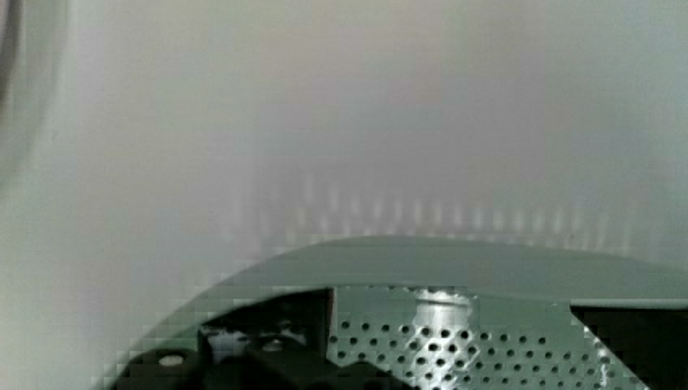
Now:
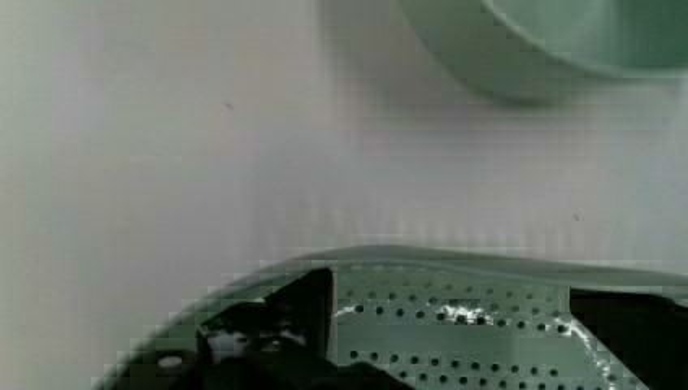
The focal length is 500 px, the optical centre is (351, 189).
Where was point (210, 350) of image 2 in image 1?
on the gripper
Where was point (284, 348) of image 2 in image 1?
on the gripper
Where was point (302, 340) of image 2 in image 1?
on the gripper
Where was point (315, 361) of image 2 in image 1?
on the gripper
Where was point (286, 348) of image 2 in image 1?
on the gripper
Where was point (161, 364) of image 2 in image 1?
on the gripper
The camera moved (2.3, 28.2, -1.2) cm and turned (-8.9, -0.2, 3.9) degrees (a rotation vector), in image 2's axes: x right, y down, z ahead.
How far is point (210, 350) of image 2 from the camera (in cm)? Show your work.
Same point in image 1: it moves with the camera, so can't triangulate
Depth ≈ 9.9 cm
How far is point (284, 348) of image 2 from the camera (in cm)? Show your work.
Same point in image 1: it moves with the camera, so can't triangulate
Depth ≈ 9.8 cm
